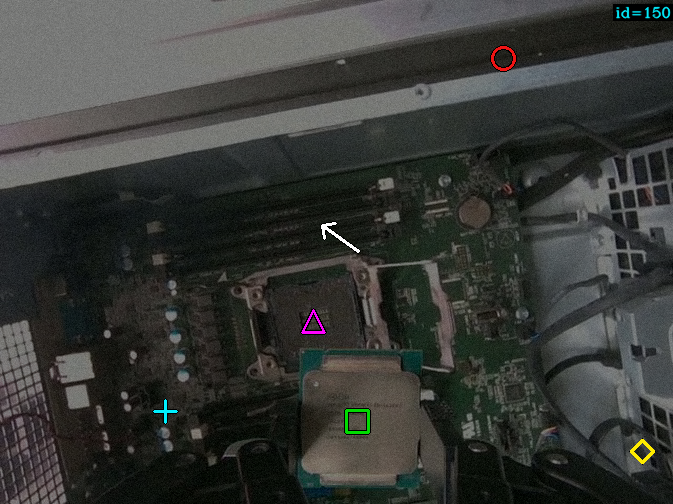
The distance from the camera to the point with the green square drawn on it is 146 mm.
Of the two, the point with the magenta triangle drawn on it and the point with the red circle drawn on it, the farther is the point with the magenta triangle drawn on it.
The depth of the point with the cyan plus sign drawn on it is 285 mm.
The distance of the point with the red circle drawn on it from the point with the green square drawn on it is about 127 mm.
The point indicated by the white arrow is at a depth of 275 mm.
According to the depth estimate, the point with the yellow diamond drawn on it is 289 mm from the camera.
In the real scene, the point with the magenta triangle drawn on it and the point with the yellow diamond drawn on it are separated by 249 mm, point to point.
